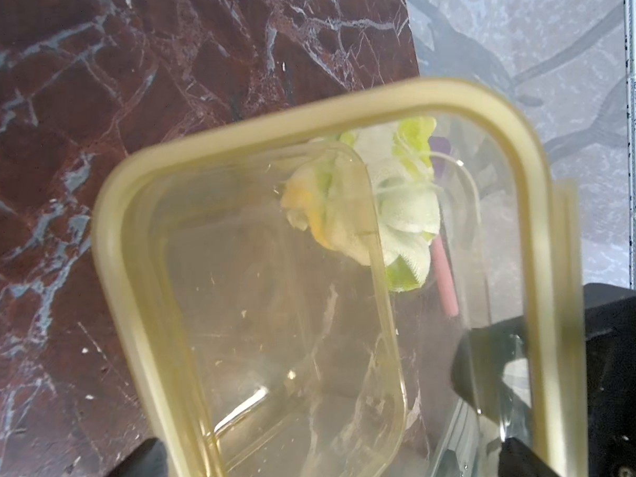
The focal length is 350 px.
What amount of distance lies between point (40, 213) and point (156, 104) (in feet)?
0.234

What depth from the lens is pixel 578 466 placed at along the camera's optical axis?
98 mm

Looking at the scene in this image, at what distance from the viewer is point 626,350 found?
0.111 metres

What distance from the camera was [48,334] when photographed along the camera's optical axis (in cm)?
14.2

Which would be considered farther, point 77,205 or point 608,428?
point 77,205

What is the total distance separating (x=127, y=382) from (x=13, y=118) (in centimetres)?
10.9

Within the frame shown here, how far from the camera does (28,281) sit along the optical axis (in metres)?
0.139

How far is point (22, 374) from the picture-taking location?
0.444ft

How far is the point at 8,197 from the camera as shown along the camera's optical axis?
0.449 ft

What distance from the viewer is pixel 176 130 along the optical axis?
0.621 feet

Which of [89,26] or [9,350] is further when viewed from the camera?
[89,26]

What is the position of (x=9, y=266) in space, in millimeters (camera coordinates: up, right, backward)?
(-10, -113, -135)

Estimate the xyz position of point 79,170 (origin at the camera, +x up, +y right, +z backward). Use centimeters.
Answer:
(2.6, -10.0, -15.5)

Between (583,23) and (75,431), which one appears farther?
(583,23)

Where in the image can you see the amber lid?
[259, 325]

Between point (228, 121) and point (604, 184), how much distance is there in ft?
1.502

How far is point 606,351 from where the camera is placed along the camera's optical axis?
0.353 ft

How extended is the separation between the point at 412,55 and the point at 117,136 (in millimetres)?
362
